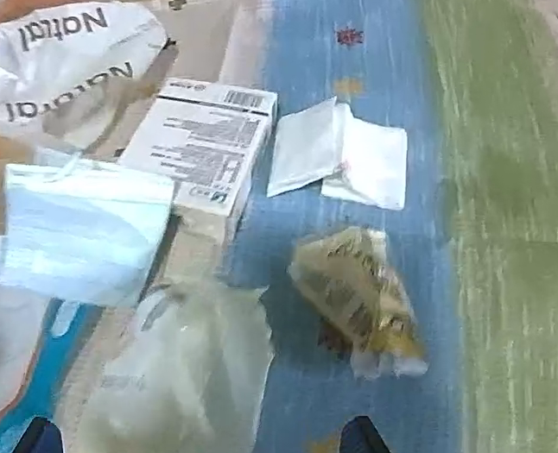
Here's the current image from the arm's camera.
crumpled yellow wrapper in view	Yes
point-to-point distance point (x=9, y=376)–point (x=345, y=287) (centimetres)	17.3
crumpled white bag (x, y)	(x=67, y=70)
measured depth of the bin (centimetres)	Not visible
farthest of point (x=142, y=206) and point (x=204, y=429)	point (x=142, y=206)
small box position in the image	(x=206, y=147)
